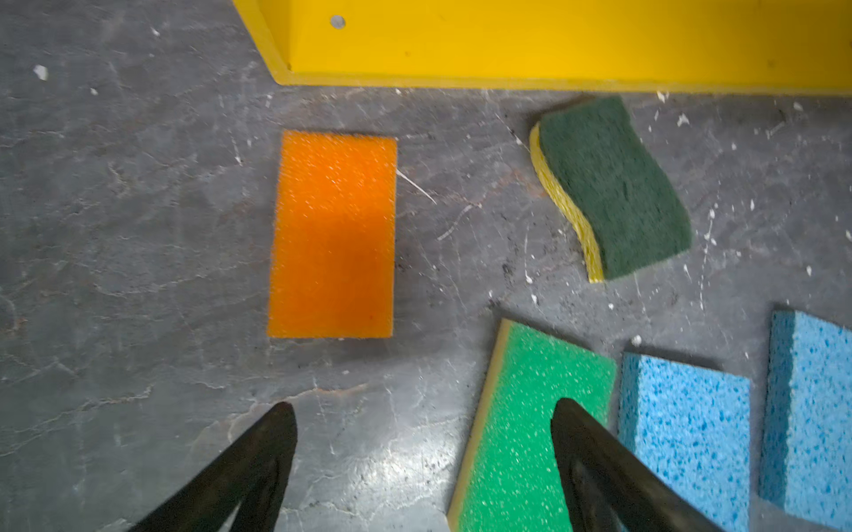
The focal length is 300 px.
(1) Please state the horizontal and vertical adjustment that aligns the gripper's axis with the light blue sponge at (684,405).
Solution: Aligning the claw with the light blue sponge at (684,405) in the tool frame takes 0.159 meters to the right and 0.072 meters down.
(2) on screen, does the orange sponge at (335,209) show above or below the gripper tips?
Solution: The orange sponge at (335,209) appears above the gripper tips in the shot.
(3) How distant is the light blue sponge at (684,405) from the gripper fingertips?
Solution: That's about 0.185 meters.
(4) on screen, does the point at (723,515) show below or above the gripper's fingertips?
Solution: The point at (723,515) appears below the gripper's fingertips in the picture.
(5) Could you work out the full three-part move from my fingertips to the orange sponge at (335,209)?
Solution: 0.053 meters to the left, 0.031 meters up and 0.105 meters forward to get there.
